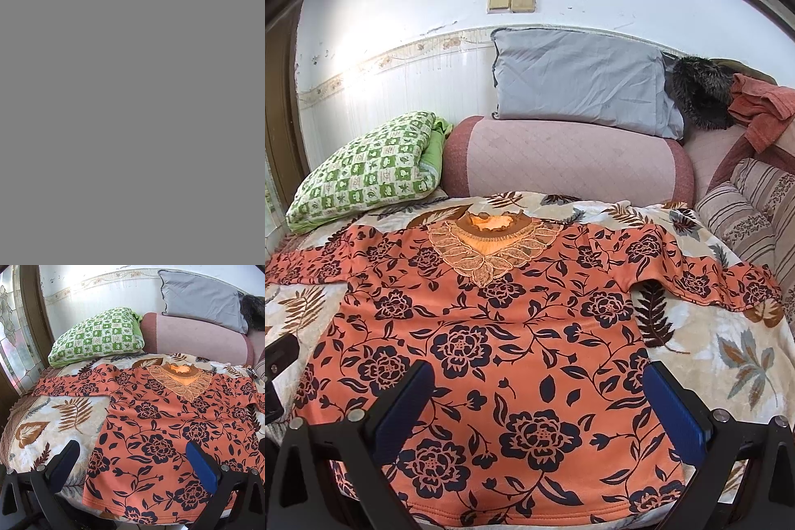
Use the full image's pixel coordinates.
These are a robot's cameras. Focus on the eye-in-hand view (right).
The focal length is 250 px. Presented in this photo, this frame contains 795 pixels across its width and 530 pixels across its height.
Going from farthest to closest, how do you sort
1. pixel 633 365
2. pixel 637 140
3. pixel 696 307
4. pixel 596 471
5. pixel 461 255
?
pixel 637 140 > pixel 461 255 > pixel 696 307 > pixel 633 365 > pixel 596 471

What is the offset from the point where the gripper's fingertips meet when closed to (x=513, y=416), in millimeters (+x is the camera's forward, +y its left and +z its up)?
(103, 22, -111)

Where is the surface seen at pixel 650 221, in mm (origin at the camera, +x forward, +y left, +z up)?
(600, -313, 119)

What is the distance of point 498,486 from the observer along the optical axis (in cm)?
16.3

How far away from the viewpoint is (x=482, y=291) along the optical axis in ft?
1.28

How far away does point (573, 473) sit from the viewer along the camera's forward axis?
17.5 cm

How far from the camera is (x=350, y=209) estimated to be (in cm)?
56.2

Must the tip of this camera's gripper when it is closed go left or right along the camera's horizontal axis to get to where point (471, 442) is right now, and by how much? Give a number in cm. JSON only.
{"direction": "left", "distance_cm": 6.5}

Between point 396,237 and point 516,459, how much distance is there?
49.6 cm

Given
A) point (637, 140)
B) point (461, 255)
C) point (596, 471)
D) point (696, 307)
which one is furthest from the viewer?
point (637, 140)

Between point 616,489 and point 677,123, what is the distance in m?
1.04

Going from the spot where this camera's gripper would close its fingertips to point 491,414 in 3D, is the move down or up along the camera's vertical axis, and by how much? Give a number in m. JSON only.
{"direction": "down", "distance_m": 0.110}

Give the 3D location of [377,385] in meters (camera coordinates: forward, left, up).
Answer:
(0.236, 0.186, -0.140)

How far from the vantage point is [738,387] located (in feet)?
0.76

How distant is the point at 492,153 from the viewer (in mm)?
678

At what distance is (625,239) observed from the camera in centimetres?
48.1

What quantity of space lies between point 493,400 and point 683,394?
22.1cm

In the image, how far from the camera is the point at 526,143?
675 millimetres

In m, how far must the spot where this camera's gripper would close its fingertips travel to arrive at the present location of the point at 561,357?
0.18

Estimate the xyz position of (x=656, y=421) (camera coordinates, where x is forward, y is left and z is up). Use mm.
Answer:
(213, -141, -171)

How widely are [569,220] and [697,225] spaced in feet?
1.19

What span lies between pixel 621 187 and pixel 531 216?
0.31 metres

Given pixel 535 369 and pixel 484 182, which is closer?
pixel 535 369

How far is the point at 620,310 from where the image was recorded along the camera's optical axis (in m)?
0.34

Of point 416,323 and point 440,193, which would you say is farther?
point 440,193

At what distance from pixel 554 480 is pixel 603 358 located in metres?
0.16

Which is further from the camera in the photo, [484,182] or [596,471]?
[484,182]
